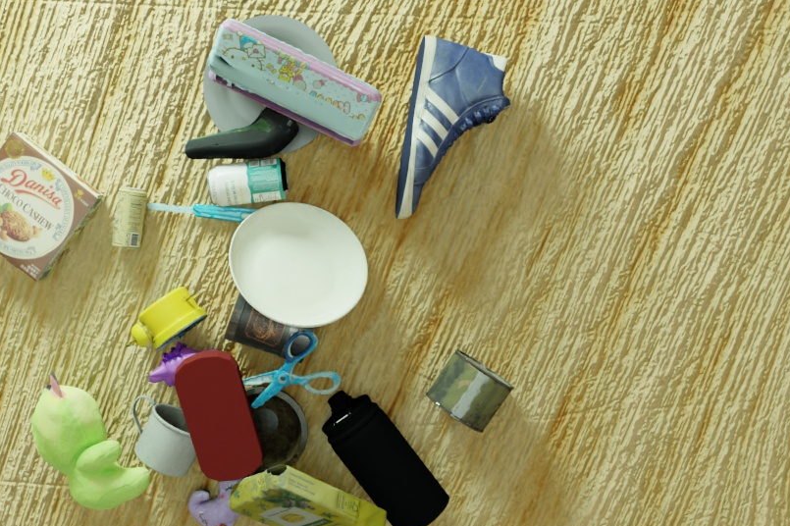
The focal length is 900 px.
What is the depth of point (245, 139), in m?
1.14
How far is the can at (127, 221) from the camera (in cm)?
120.1
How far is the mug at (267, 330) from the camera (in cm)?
119.2
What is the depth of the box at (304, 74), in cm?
111.3
